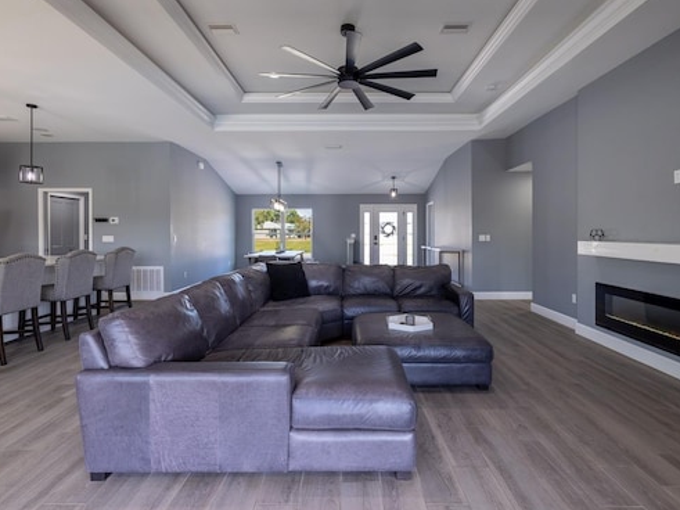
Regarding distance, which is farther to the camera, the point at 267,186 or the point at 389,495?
the point at 267,186

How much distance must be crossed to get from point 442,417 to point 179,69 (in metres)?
4.50

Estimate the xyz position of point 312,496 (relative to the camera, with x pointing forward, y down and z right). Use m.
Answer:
(1.78, 1.12, -0.13)

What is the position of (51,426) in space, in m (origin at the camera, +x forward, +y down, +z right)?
(2.52, 1.11, -1.87)

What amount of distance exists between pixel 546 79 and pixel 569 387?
3.25 metres

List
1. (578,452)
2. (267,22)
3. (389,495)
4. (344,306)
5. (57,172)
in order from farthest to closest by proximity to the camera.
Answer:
(57,172) > (344,306) > (267,22) > (578,452) > (389,495)

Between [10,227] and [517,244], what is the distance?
9132mm

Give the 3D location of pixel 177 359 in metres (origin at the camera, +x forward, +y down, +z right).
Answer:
(2.18, 0.60, -0.93)

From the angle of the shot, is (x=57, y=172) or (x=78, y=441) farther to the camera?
(x=57, y=172)

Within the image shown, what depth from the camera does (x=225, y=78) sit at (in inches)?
180

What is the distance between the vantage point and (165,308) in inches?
90.7

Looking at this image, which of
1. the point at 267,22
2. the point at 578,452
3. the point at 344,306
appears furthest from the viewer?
the point at 344,306

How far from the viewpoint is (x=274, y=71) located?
4539 millimetres

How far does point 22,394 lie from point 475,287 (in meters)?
6.16

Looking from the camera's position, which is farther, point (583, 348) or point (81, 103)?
point (81, 103)

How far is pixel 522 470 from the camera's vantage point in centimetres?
194

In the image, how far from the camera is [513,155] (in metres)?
6.32

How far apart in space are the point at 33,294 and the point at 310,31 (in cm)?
393

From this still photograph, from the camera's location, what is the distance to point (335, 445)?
71.9 inches

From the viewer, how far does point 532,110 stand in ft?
16.6

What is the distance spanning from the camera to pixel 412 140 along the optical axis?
656 centimetres

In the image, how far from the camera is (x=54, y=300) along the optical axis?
14.6 feet

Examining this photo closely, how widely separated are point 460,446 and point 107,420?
1868mm
